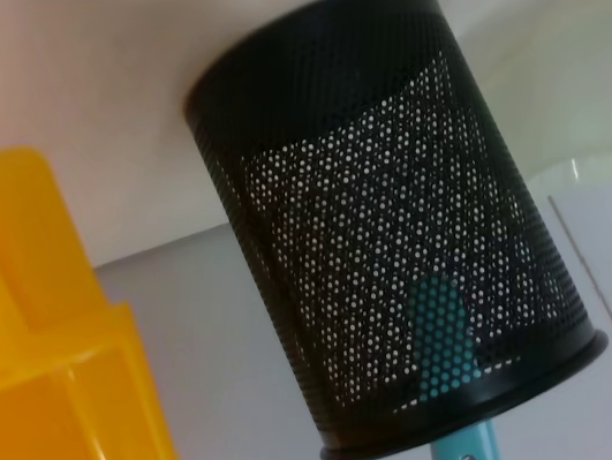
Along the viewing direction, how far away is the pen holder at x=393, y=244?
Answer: 0.161 m
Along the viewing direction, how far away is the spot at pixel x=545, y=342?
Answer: 0.159 m
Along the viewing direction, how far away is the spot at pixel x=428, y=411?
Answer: 0.155 m
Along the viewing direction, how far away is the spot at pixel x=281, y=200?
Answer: 0.171 m
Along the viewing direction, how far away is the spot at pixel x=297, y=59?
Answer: 0.168 m
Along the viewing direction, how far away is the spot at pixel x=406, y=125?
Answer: 0.166 m
